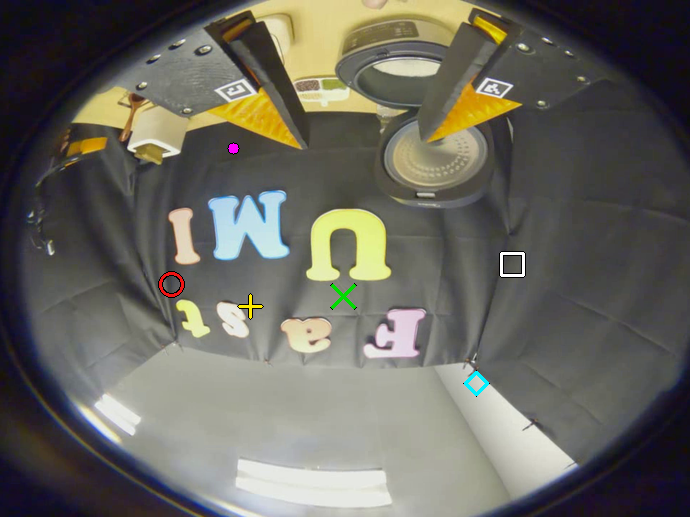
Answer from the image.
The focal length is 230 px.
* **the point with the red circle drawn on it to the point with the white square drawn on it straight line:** 72.4 inches
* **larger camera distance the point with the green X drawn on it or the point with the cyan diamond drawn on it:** the point with the cyan diamond drawn on it
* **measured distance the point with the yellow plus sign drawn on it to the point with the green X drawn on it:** 19.5 inches
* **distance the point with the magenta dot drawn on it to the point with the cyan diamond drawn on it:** 106.6 inches
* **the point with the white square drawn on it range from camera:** 32.2 inches
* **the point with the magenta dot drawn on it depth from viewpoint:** 33.5 inches
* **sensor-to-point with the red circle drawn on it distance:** 43.6 inches
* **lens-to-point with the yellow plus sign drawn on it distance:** 43.4 inches
